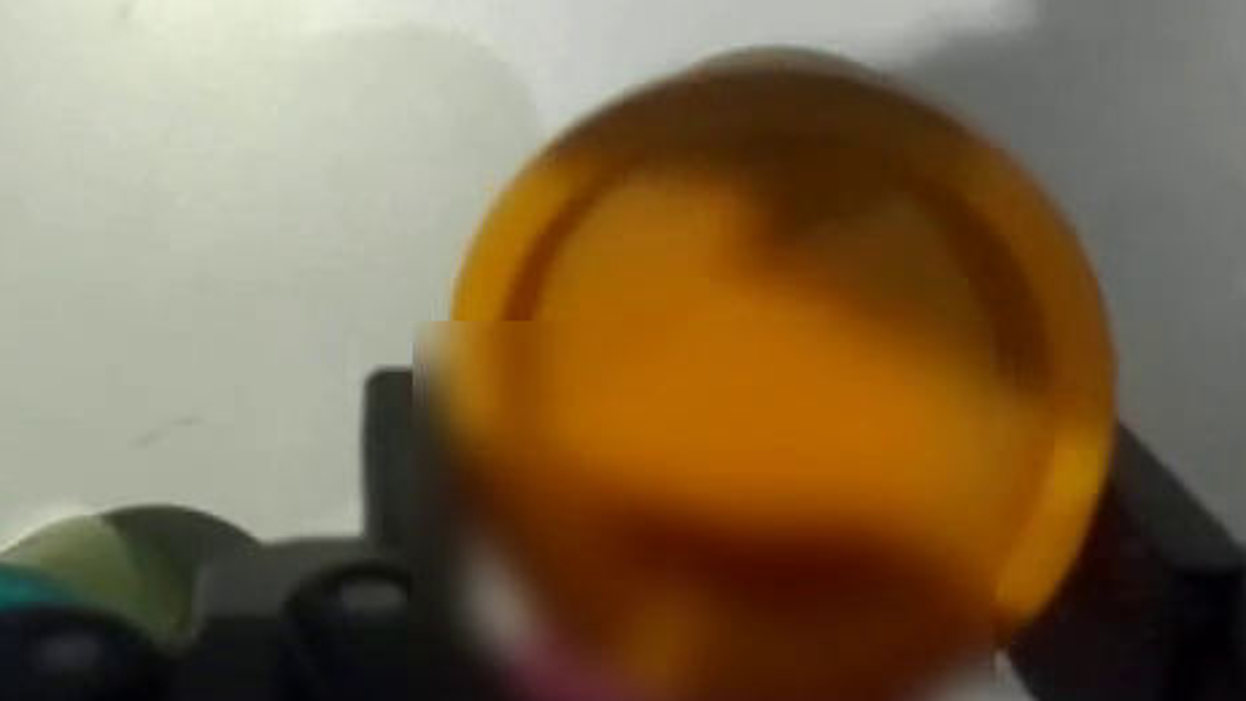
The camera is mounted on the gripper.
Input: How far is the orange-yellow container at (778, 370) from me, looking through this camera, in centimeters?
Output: That's 15.4 cm.
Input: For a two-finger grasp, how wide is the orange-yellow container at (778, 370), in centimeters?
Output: That'd be about 5.0 cm.
